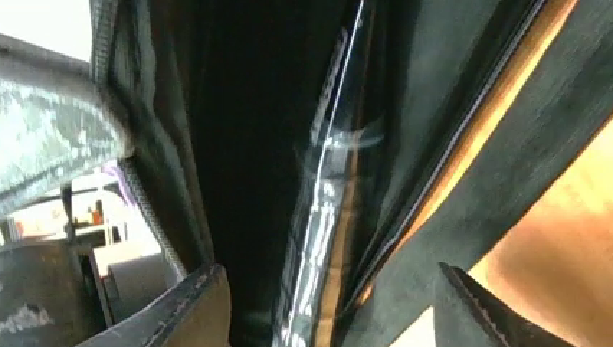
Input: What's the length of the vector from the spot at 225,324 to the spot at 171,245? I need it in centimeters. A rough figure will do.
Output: 2cm or so.
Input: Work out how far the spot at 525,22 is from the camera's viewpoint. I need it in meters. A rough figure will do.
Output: 0.12m, roughly.
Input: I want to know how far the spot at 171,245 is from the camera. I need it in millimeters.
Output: Maybe 148mm.
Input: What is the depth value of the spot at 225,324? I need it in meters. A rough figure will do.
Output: I'd estimate 0.14m.
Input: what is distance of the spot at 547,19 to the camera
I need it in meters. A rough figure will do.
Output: Somewhere near 0.12m.
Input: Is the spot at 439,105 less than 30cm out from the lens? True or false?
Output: true
